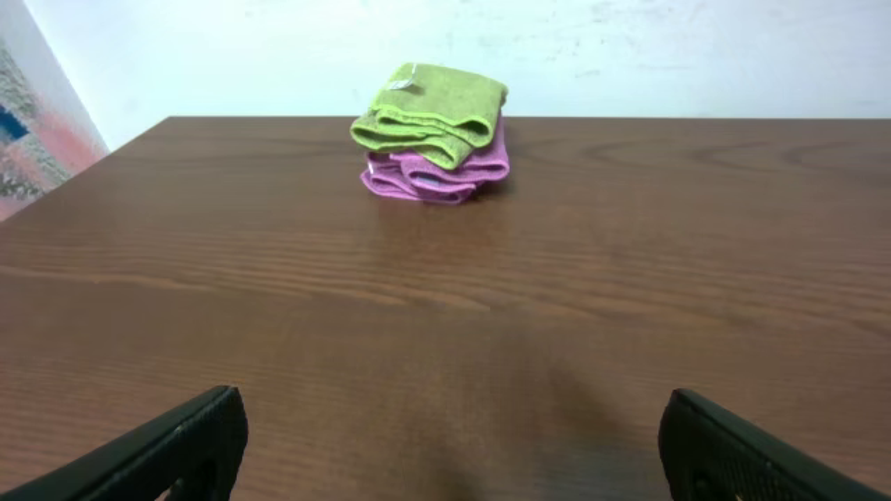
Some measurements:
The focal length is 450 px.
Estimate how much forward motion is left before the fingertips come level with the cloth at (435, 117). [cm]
33.9 cm
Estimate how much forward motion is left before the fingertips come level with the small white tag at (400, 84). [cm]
38.5 cm
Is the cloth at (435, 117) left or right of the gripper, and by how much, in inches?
left by 0.5 in
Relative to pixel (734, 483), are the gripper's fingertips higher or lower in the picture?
higher
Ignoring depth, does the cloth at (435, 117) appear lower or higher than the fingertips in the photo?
higher
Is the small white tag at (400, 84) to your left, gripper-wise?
yep
